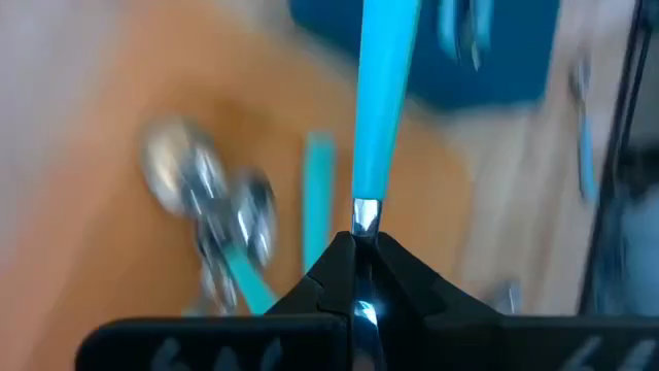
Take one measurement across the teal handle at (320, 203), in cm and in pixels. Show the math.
Actual size: about 2.0 cm
Endpoints: (302, 203), (331, 204)
Size in the image = sqrt((331 - 302)^2 + (204 - 203)^2) = 29 px
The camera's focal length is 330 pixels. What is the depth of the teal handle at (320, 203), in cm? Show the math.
Distance from the camera = focal length * actual size / size in the image = 330 * 2.0 / 29 = 22.8 cm
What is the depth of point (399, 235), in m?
0.249
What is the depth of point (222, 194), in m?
0.186
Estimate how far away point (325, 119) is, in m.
0.226
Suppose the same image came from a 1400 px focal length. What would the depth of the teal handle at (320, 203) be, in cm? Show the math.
Distance from the camera = focal length * actual size / size in the image = 1400 * 2.0 / 29 = 96.6 cm
